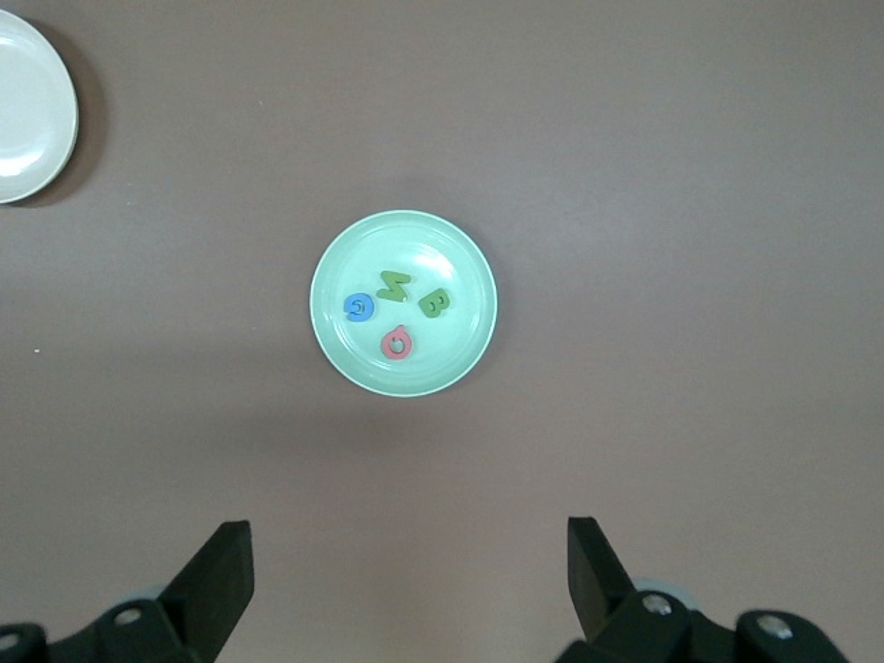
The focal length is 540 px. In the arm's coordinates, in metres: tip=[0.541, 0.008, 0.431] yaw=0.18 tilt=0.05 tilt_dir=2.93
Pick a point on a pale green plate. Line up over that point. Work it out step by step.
Pale green plate: at (456, 352)
Spot straight below the gripper: (448, 349)
Gap right in the picture ~ 0.009 m
Gap up in the picture ~ -0.004 m
Picture right, in the arm's axes = (cos(yaw), sin(yaw)) = (cos(0.18), sin(0.18)) = (0.984, 0.179)
Picture up, in the arm's axes = (-sin(yaw), cos(yaw)) = (-0.179, 0.984)
Move = gap right * picture right + gap up * picture up = 0.009 * (0.984, 0.179) + (-0.004) * (-0.179, 0.984) = (0.010, -0.002) m
Target = tip + move = (0.541, 0.008) + (0.010, -0.002) = (0.551, 0.006) m
Length of the move = sqrt(0.010**2 + (-0.002)**2) = 0.010 m
Lined up already (within 0.02 m)? 0.010 < 0.02, so yes
